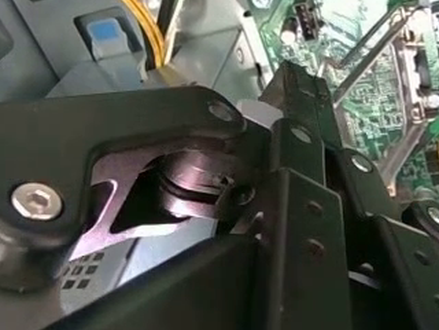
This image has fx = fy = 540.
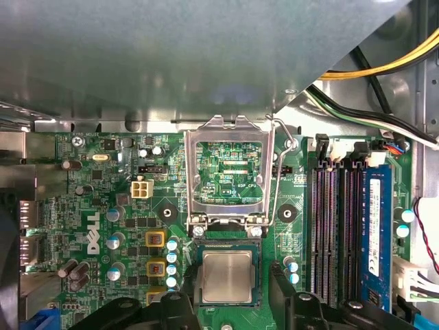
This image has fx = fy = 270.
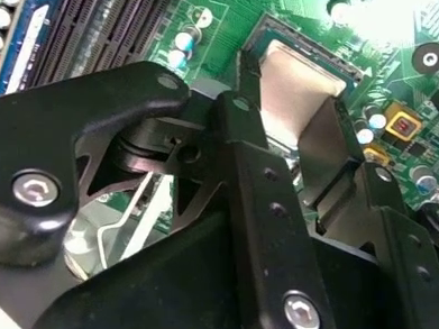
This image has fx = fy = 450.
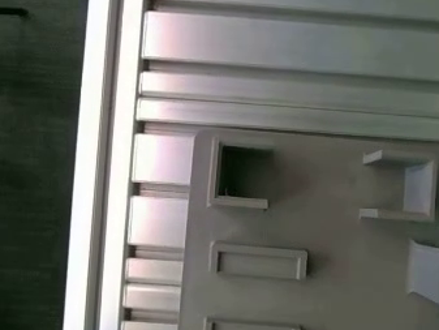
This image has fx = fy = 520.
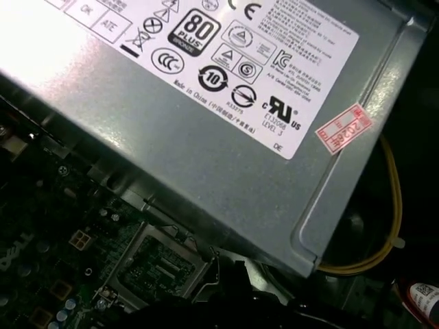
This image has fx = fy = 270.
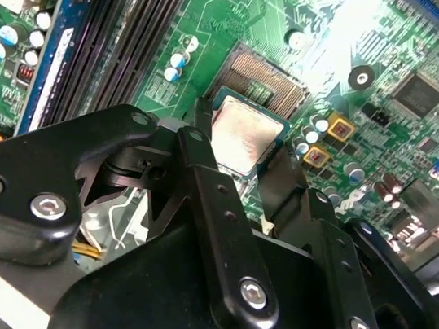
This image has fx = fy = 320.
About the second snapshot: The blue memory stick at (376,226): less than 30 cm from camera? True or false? true
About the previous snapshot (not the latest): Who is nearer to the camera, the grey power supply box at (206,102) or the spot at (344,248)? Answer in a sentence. The grey power supply box at (206,102) sits closer.
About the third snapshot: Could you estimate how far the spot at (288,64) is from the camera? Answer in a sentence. It's roughly 15 cm from the lens.
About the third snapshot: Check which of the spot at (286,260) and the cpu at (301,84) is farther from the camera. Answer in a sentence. My answer is the cpu at (301,84).
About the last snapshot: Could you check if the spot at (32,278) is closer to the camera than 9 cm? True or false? true
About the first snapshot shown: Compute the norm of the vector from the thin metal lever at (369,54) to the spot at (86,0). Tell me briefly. Roughly 12 cm.
